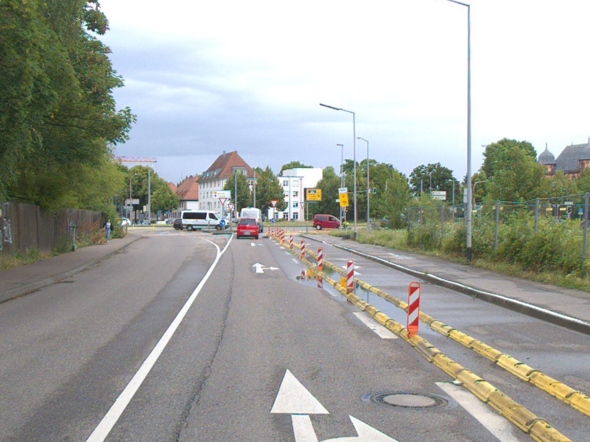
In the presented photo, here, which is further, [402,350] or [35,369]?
[402,350]

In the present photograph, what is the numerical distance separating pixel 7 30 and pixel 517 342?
8.77 metres

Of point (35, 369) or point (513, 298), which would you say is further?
point (513, 298)

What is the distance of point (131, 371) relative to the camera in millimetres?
7479

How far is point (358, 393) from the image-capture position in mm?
6517

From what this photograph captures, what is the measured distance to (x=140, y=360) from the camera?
7.92 m

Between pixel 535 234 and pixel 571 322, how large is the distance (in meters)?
9.82

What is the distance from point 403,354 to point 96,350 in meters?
3.48

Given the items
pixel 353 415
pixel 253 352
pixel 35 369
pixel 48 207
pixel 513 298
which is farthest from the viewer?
pixel 48 207

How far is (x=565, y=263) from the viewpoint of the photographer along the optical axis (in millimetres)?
18947

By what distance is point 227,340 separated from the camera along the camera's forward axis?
9254mm

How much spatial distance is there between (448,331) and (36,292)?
29.0 feet

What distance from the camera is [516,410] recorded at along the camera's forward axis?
6116 millimetres

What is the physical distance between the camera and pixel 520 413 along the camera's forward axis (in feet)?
20.2

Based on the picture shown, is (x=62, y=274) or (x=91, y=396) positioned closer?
(x=91, y=396)

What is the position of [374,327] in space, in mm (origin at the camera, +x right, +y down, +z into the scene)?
(1099, 1415, 10703)

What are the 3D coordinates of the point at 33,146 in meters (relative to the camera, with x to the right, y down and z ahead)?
(-8.01, -2.19, 23.15)

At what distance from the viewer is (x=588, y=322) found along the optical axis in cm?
1180

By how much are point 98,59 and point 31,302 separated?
12204 mm

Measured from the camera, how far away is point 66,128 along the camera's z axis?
26.4 meters

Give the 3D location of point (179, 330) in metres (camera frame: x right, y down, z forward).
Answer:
(-1.54, 1.39, 10.12)

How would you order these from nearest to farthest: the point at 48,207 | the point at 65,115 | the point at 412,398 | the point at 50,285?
1. the point at 412,398
2. the point at 50,285
3. the point at 65,115
4. the point at 48,207

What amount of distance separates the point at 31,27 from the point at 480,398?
9201 mm
